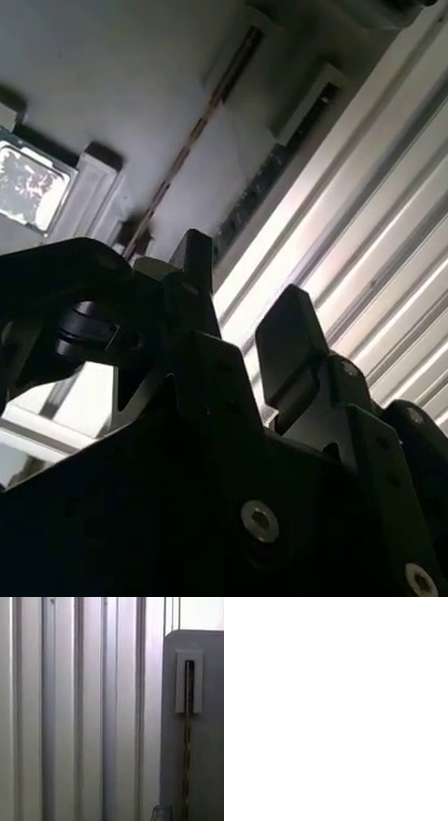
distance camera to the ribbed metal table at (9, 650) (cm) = 26.6
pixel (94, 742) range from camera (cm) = 26.3
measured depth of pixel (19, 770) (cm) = 27.3
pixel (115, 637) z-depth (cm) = 25.5
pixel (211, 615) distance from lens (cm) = 24.3
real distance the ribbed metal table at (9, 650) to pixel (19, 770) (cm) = 7.8
